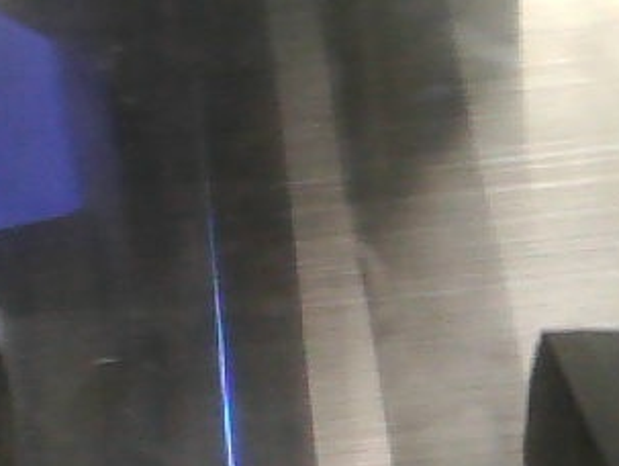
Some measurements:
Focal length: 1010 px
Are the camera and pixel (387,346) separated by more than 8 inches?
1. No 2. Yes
2.
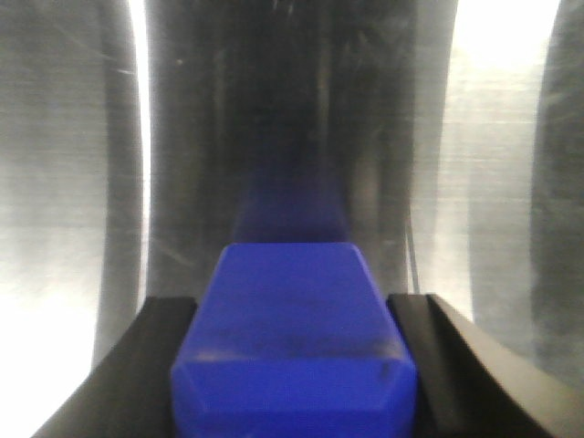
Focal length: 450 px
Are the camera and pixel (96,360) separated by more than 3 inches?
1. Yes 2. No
1.
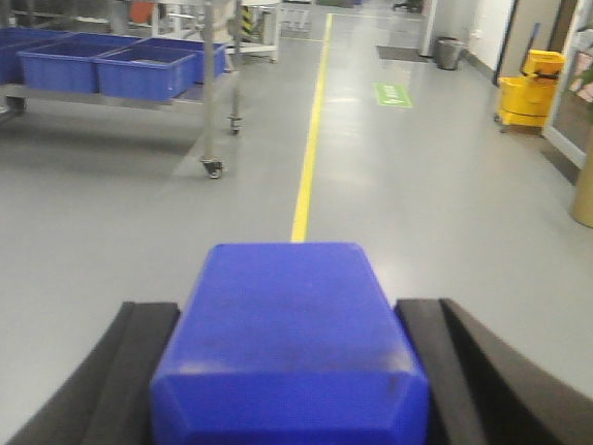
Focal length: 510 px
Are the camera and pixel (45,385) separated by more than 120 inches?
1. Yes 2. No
2.
